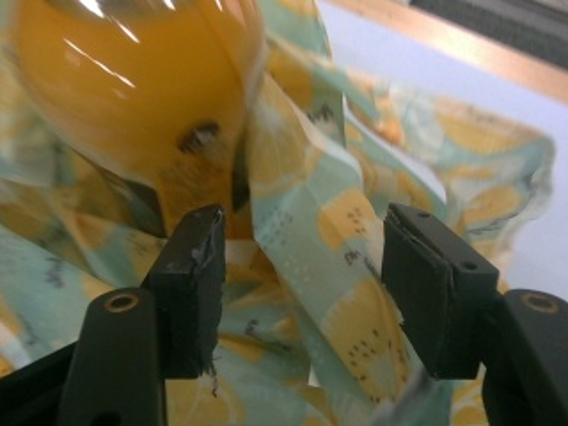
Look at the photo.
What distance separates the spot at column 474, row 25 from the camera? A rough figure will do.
I'd estimate 1286 mm.
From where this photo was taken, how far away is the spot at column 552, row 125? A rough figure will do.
It's about 258 mm away.
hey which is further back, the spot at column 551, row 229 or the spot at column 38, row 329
The spot at column 551, row 229 is further.
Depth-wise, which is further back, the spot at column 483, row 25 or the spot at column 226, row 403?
The spot at column 483, row 25, it's more distant.
